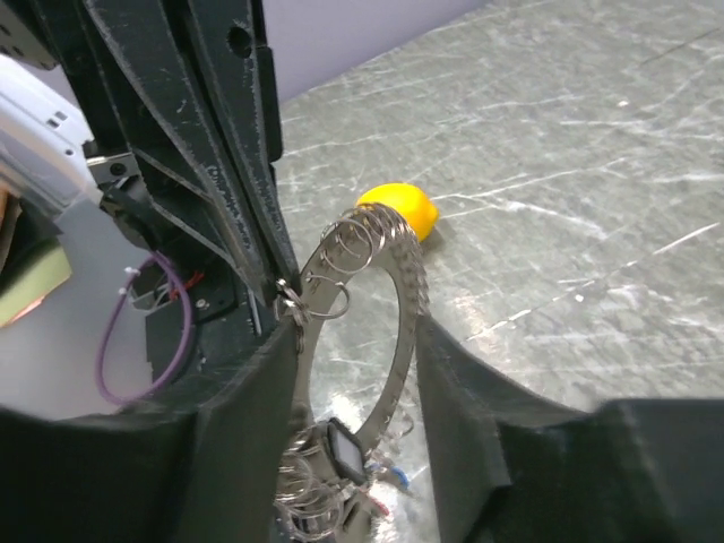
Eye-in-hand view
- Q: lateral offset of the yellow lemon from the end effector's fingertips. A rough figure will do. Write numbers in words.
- right: four centimetres
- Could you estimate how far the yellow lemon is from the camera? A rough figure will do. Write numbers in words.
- forty-three centimetres
